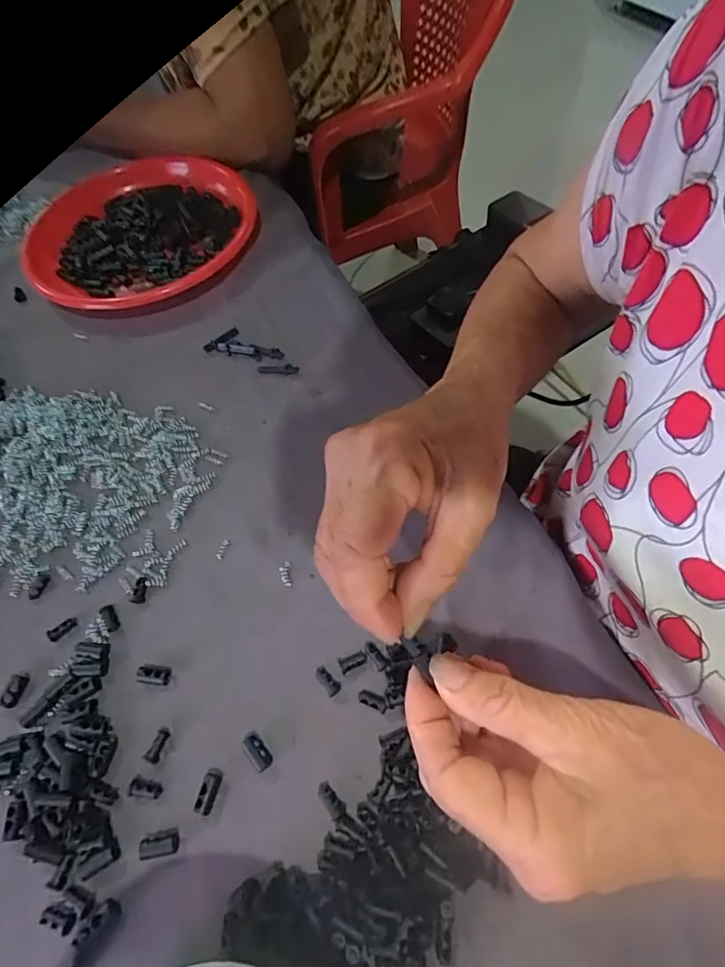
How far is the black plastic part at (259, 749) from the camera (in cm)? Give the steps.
Endpoints: (246, 735), (268, 768)
Physical size ≈ 2.2 cm
Apparent size = √((268 - 246)² + (768 - 735)²) = 40 px
Focal length ≈ 490 px
Depth = focal length × physical size / apparent size = 490 × 2.2 / 40 = 26.9 cm
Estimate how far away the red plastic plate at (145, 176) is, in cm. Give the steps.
Endpoints: (22, 274), (254, 196)
Physical size ≈ 24.3 cm
Apparent size = √((254 - 22)² + (274 - 196)²) = 245 px
Depth = focal length × physical size / apparent size = 490 × 24.3 / 245 = 48.6 cm
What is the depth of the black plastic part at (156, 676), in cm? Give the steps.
Endpoints: (135, 673), (171, 677)
Physical size ≈ 2.2 cm
Apparent size = √((171 - 135)² + (677 - 673)²) = 36 px
Depth = focal length × physical size / apparent size = 490 × 2.2 / 36 = 29.9 cm
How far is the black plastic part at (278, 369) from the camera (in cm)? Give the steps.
Endpoints: (257, 371), (299, 368)
Physical size ≈ 3.5 cm
Apparent size = √((299 - 257)² + (371 - 368)²) = 42 px
Depth = focal length × physical size / apparent size = 490 × 3.5 / 42 = 40.8 cm
